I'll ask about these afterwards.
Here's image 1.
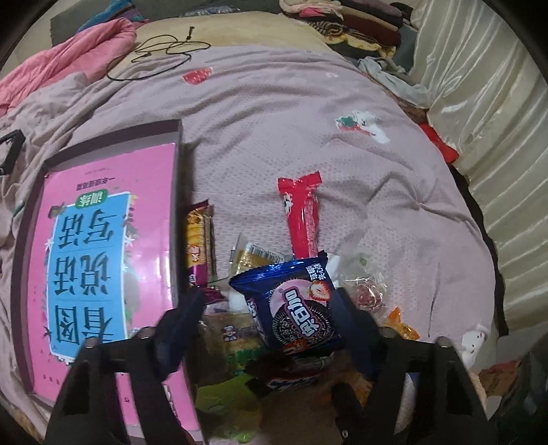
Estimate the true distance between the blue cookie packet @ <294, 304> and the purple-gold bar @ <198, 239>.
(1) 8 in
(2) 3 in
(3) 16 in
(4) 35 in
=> 2
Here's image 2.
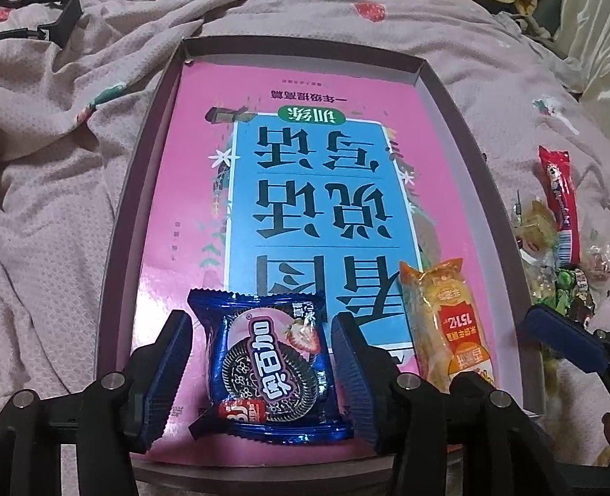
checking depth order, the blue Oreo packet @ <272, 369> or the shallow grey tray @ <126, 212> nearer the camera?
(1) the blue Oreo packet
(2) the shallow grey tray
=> 1
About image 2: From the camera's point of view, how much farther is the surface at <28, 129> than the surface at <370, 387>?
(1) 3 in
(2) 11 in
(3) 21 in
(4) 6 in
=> 1
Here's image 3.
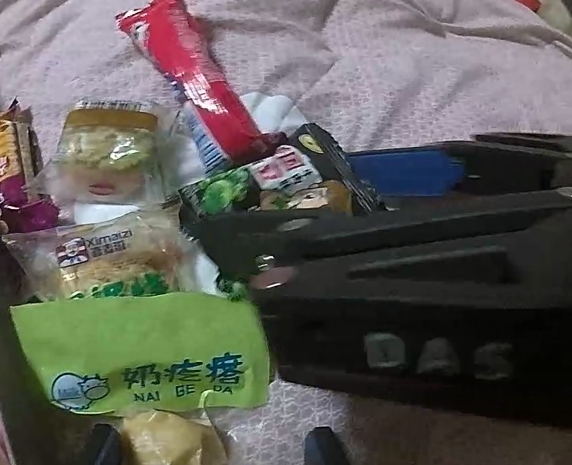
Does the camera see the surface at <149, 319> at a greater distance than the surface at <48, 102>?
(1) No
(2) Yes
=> 1
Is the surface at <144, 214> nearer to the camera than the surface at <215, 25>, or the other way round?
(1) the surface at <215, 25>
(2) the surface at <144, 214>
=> 2
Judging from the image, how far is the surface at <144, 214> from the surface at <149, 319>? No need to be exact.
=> 2 in
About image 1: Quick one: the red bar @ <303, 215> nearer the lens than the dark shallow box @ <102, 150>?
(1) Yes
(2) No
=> 1
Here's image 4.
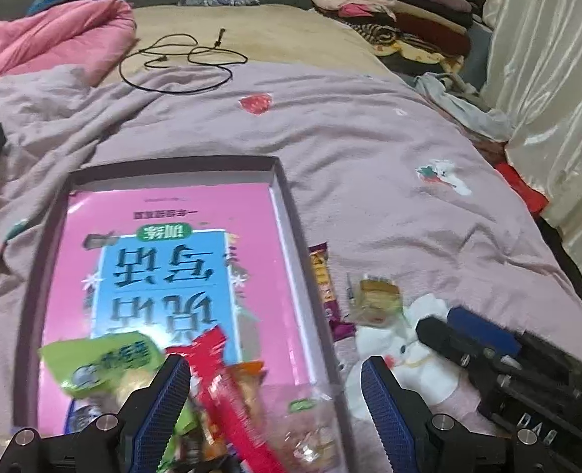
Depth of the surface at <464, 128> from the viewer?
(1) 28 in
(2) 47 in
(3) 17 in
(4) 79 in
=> 2
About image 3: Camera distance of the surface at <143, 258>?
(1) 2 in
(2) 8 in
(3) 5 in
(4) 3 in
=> 3
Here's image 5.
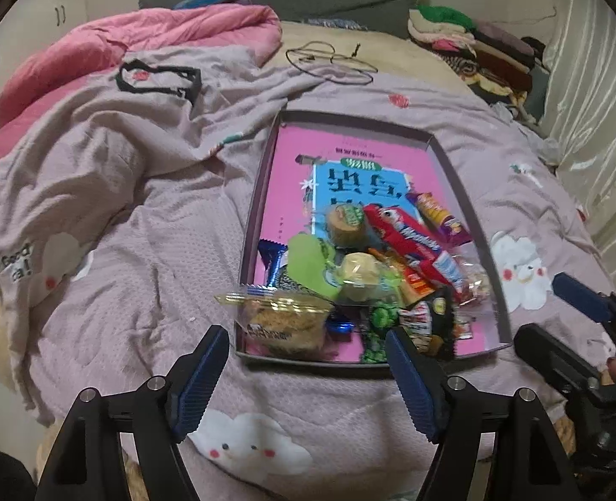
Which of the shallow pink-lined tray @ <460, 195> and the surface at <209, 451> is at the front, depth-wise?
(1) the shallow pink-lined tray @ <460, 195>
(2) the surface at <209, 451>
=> 2
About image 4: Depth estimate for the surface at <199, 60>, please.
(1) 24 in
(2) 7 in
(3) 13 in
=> 1
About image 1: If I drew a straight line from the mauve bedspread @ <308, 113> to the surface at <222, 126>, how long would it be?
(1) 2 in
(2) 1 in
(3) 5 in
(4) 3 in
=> 3
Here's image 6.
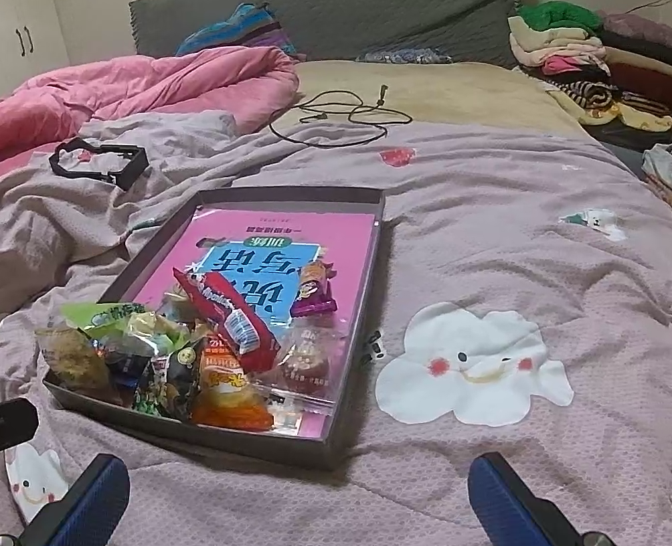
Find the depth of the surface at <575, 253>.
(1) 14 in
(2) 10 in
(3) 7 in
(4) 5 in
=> 1
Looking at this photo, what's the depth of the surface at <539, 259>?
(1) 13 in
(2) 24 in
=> 1
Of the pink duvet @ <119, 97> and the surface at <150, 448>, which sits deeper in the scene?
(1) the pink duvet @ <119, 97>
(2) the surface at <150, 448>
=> 1
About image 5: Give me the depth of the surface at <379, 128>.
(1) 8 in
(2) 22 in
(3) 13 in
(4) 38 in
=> 3
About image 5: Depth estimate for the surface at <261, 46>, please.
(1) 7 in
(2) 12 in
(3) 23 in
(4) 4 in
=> 3
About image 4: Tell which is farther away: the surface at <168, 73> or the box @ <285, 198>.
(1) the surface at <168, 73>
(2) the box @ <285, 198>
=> 1
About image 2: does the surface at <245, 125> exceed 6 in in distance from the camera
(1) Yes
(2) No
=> 1
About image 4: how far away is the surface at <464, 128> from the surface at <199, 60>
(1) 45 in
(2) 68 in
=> 1
